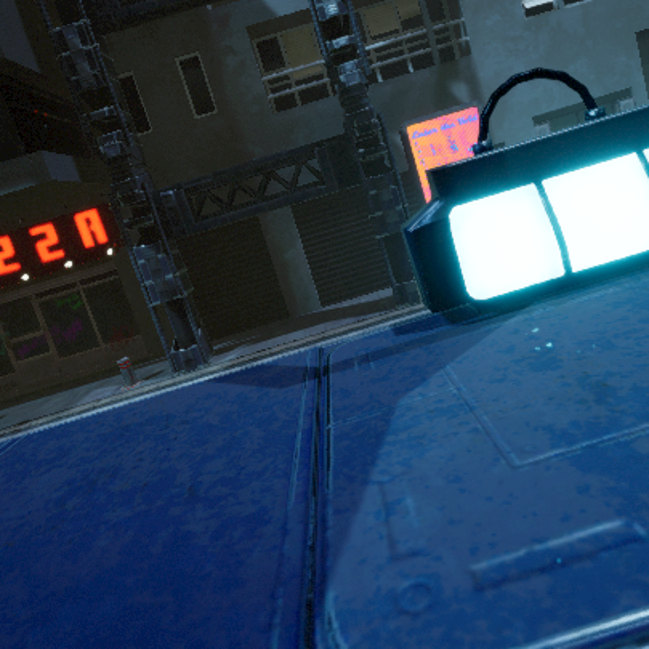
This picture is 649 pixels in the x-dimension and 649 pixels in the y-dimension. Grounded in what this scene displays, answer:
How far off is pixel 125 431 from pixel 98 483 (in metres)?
0.28

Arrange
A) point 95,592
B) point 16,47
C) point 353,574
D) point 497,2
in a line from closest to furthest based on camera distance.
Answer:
point 353,574
point 95,592
point 16,47
point 497,2

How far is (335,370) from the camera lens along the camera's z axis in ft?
4.37

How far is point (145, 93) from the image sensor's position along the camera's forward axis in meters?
11.0

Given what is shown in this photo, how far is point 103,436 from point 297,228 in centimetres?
1070

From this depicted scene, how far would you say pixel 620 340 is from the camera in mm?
971

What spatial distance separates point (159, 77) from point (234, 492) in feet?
39.5

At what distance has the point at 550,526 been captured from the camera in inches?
23.2

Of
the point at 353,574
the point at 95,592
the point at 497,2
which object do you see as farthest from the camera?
the point at 497,2

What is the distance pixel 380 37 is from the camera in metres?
11.6

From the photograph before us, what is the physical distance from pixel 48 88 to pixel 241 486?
11573 millimetres

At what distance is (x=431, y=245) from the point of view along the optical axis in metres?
1.35

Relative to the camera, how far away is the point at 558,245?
1.28 metres

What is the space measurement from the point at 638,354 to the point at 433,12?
1310cm

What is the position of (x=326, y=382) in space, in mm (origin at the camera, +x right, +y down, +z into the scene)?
(7, 135, 1273)

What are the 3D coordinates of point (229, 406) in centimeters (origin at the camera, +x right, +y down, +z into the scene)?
(-23, 20, 133)

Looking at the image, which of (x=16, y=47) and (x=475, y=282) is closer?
(x=475, y=282)

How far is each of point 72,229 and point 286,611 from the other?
40.8 ft

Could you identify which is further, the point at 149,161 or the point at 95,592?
the point at 149,161

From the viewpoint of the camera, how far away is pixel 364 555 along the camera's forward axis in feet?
2.12

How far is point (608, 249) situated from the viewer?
1282mm

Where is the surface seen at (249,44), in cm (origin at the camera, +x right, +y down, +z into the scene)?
(-163, -614, 1075)

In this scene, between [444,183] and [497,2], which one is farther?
[497,2]
